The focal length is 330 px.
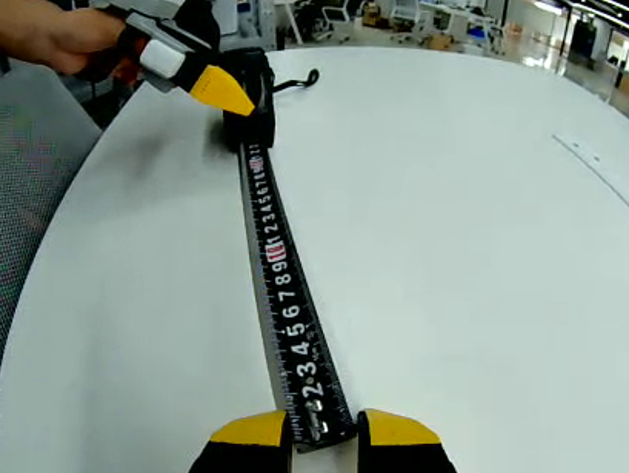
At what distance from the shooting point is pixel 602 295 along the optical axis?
15.6cm

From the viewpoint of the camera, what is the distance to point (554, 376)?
123 millimetres

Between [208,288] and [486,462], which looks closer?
[486,462]

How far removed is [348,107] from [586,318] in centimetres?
30.5

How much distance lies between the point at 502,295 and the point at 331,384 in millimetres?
114

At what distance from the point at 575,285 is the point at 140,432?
0.865 feet

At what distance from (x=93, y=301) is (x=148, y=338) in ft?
0.172

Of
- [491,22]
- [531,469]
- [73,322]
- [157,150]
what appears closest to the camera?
[531,469]

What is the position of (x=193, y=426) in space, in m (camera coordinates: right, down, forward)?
(-0.053, 0.080, 0.115)

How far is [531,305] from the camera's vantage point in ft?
0.510

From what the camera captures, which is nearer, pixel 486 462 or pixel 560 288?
pixel 486 462

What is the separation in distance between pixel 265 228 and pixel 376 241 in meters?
0.066

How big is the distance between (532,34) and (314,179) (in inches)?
231.07

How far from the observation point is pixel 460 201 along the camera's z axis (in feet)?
0.727

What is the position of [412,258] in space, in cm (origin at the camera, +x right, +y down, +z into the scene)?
(5.7, 1.2, 18.3)

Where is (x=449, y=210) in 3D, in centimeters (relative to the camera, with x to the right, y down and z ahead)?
(9.5, -1.9, 21.4)

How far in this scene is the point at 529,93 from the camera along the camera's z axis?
1.535 ft

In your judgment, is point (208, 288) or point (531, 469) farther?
point (208, 288)

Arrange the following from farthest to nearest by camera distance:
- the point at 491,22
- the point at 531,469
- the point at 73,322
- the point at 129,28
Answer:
the point at 491,22
the point at 129,28
the point at 73,322
the point at 531,469

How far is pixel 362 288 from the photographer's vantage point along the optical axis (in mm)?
168

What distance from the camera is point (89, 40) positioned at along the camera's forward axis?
0.175 m

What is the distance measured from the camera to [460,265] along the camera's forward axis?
0.586ft

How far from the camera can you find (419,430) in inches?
3.23
